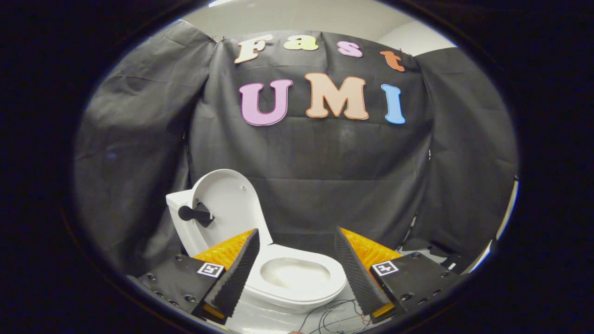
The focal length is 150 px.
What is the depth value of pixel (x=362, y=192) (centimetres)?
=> Approximately 87.8 centimeters.
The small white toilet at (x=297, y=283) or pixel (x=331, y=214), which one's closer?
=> The small white toilet at (x=297, y=283).
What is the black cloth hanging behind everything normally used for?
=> It serves as a backdrop that hides what is behind it.
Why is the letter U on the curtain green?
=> It isn't green; the U is purple.
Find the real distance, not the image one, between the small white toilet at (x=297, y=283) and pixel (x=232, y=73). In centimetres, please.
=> Approximately 138.8 centimeters.
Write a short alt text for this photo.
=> A gripper's two pointed fingers reach toward a white toilet in front of a black curtain with colorful letters.
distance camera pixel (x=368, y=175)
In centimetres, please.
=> Approximately 86.4 centimeters.
